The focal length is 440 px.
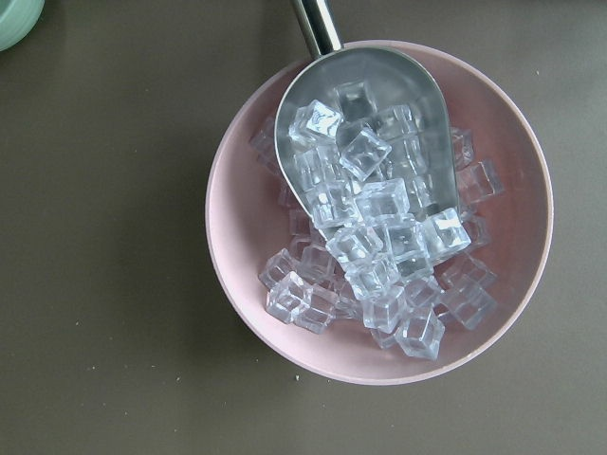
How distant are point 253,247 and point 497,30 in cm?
25.7

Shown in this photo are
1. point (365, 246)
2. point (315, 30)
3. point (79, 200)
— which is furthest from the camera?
point (79, 200)

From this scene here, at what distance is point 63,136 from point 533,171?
0.360 meters

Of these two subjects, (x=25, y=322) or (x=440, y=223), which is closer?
(x=440, y=223)

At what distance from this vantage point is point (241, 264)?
0.291m

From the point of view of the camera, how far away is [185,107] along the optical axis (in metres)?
0.364

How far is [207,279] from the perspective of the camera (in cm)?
36.3

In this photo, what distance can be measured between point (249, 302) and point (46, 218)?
0.214 meters

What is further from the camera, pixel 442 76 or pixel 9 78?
pixel 9 78

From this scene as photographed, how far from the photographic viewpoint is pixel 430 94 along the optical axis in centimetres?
24.5

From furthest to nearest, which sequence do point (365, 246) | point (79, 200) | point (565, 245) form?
point (79, 200)
point (565, 245)
point (365, 246)

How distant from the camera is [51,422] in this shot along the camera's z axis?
373mm

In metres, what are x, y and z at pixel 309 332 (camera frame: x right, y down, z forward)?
(0.003, 0.072, 0.297)

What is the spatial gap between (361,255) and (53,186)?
0.274 meters

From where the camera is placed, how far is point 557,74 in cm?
34.4

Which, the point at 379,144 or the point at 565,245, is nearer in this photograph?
the point at 379,144

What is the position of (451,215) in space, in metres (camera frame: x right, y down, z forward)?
(0.086, -0.006, 0.258)

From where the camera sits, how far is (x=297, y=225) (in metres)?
0.335

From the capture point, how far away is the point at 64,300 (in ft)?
1.218

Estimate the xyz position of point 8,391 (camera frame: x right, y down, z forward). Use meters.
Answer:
(-0.255, 0.142, 0.375)

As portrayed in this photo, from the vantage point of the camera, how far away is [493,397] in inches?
13.73

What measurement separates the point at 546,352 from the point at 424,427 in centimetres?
11.4

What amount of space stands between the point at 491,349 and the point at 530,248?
123mm
